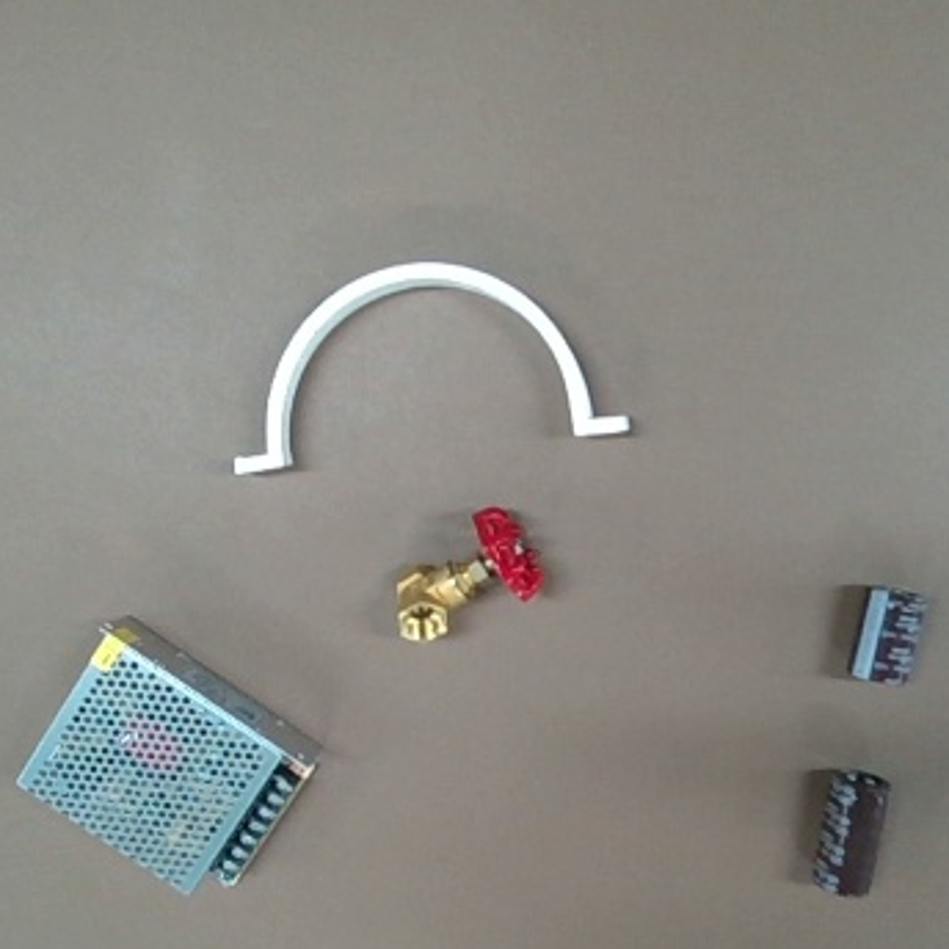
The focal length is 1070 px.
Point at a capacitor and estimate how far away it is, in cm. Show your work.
Location: (851, 820)
Opposite edges: (837, 895), (862, 770)
Size in the image = √((862 - 837)² + (895 - 770)²) = 127 px
Real size ≈ 6.8 cm
Depth = focal length × real size / size in the image = 1070 × 6.8 / 127 = 57.3 cm
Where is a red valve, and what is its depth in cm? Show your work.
Location: (514, 564)
Opposite edges: (479, 511), (537, 588)
Size in the image = √((537 - 479)² + (588 - 511)²) = 96 px
Real size ≈ 4.8 cm
Depth = focal length × real size / size in the image = 1070 × 4.8 / 96 = 53.5 cm
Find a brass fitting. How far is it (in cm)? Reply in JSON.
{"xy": [428, 591], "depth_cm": 54.4}
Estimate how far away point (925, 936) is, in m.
0.594
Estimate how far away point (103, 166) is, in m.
0.544
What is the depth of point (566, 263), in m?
0.541
